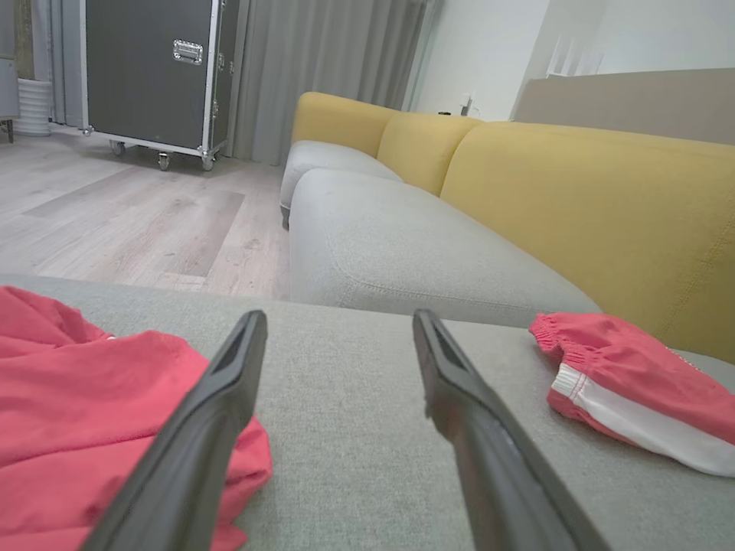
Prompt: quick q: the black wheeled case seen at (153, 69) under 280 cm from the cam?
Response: Yes.

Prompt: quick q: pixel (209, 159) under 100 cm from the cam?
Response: No.

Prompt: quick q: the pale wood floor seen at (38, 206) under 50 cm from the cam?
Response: No.

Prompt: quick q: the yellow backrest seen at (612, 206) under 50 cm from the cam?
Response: No.

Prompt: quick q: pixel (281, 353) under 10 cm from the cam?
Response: No.

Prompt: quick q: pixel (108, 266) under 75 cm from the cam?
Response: No.

